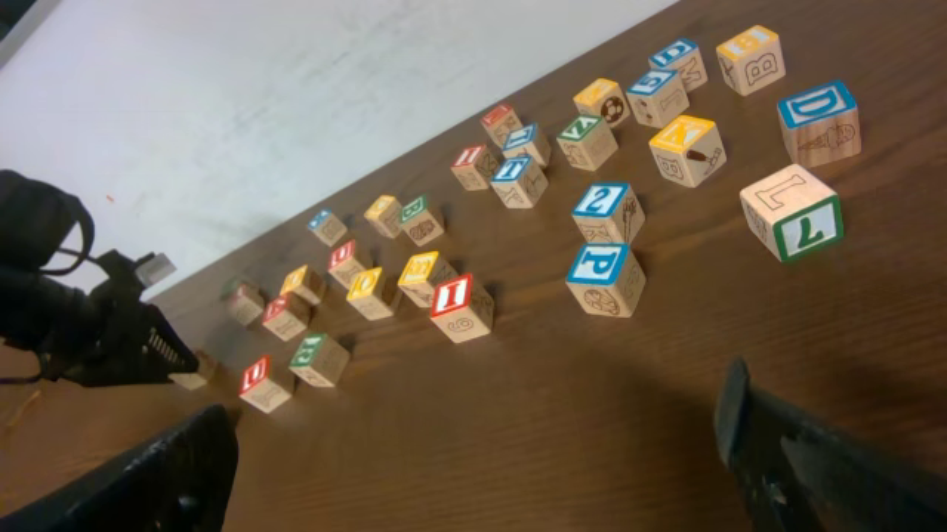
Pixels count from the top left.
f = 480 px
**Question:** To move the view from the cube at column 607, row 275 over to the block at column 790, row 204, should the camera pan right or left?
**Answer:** right

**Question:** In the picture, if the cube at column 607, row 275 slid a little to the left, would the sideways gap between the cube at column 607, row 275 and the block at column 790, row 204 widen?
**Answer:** yes

